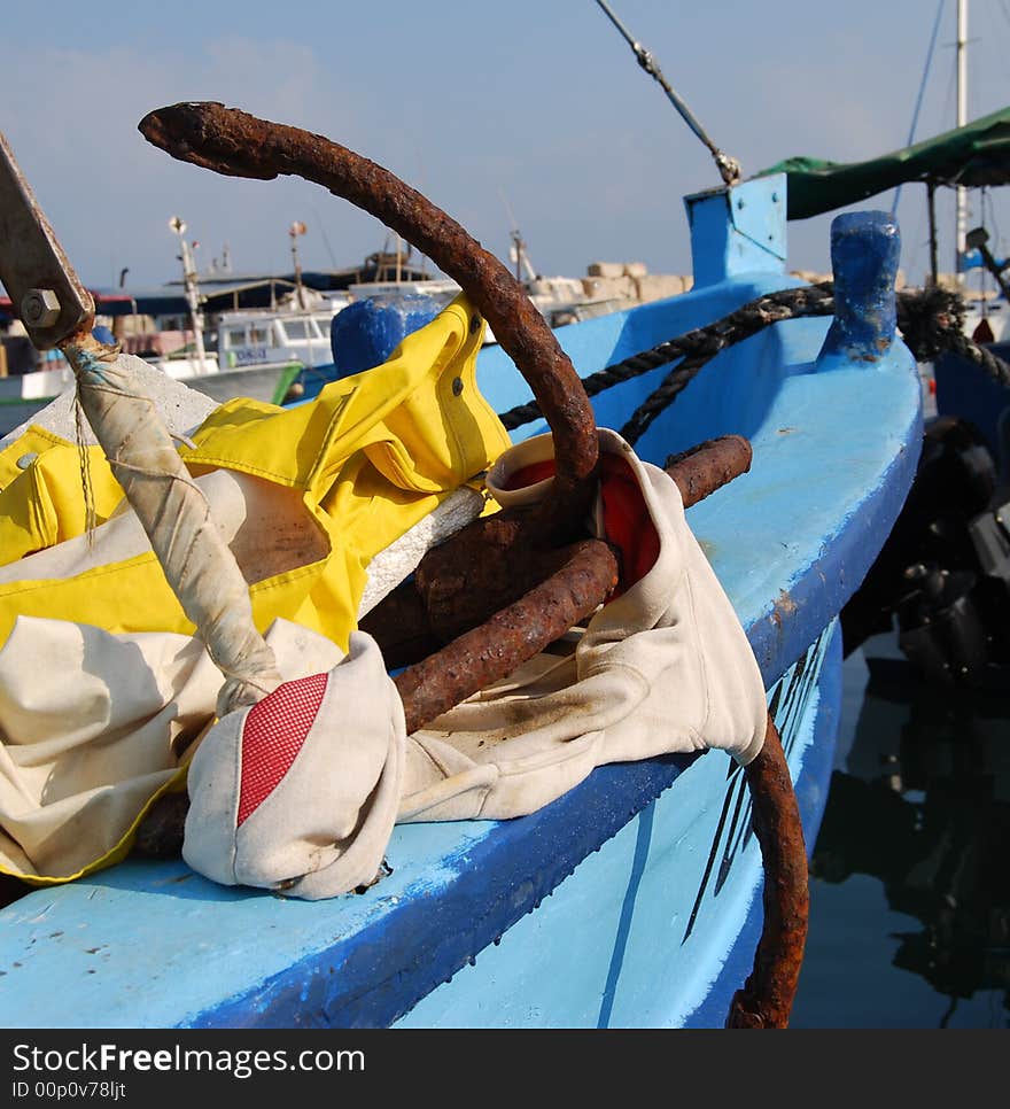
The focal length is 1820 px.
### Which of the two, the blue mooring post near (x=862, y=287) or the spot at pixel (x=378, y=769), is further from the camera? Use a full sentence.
In terms of distance to the camera, between the blue mooring post near (x=862, y=287) and the spot at pixel (x=378, y=769) the larger belongs to the blue mooring post near (x=862, y=287).

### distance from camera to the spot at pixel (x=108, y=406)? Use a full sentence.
From the lens, the spot at pixel (x=108, y=406) is about 1.3 metres away.

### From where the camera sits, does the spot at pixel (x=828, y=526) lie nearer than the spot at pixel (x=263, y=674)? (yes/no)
no

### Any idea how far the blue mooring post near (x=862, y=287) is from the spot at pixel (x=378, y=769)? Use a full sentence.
Measured in 3D, the distance from the blue mooring post near (x=862, y=287) to the spot at pixel (x=378, y=769) is 1.3 metres.

